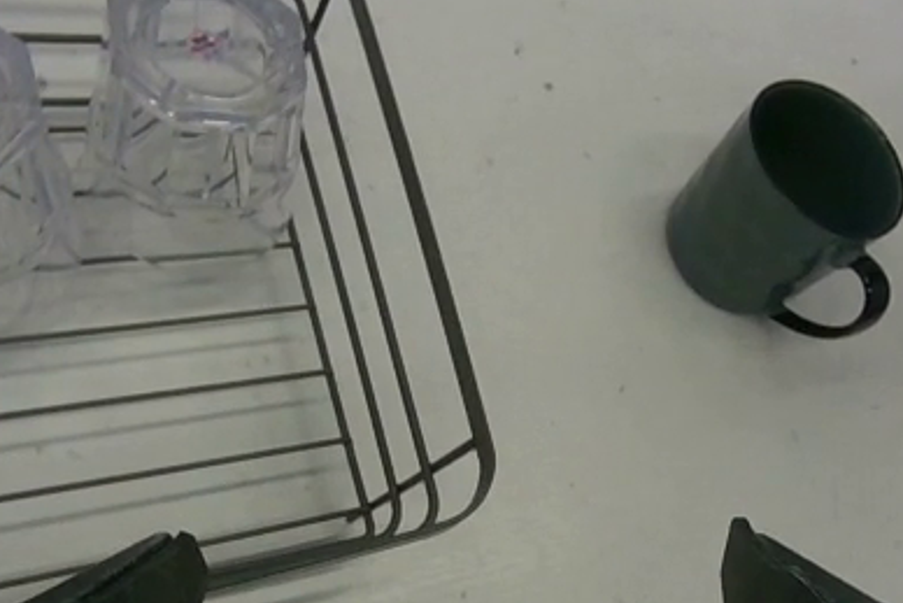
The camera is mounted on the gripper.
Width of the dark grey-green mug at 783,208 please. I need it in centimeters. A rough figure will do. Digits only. 9
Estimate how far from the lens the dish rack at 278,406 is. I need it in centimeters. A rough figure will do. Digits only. 38
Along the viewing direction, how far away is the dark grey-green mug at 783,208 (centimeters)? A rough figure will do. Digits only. 40
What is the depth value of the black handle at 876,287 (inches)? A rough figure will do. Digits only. 16
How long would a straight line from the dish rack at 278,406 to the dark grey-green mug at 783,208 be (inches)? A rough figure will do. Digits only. 9
